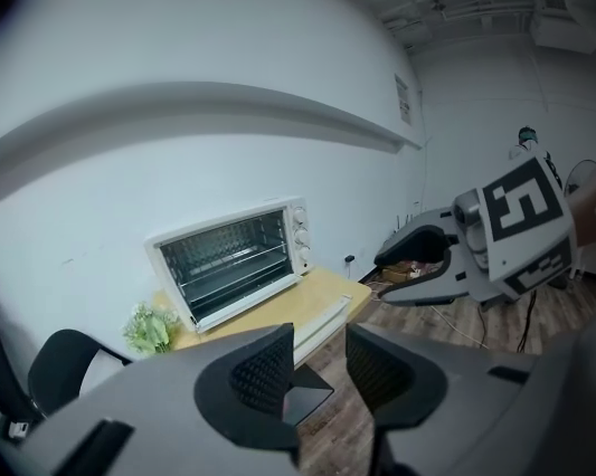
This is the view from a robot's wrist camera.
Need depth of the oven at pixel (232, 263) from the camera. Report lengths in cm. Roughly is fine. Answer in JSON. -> {"answer_cm": 61}
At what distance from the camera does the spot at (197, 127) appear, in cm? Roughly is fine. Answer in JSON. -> {"answer_cm": 62}
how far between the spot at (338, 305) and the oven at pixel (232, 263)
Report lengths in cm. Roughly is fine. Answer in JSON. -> {"answer_cm": 42}
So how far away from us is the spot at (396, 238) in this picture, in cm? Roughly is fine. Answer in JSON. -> {"answer_cm": 19}
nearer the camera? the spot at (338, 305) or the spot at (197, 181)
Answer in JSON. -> {"answer": "spot at (338, 305)"}
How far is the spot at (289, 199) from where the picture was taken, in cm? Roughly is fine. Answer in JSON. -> {"answer_cm": 48}
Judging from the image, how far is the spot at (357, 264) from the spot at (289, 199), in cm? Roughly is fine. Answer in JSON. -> {"answer_cm": 119}
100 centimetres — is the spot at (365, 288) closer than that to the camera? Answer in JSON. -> {"answer": true}
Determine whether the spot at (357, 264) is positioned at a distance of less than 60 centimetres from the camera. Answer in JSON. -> {"answer": false}
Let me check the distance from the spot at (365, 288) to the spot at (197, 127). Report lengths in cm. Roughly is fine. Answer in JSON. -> {"answer_cm": 91}
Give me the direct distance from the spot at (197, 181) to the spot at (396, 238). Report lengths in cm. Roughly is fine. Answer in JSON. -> {"answer_cm": 78}
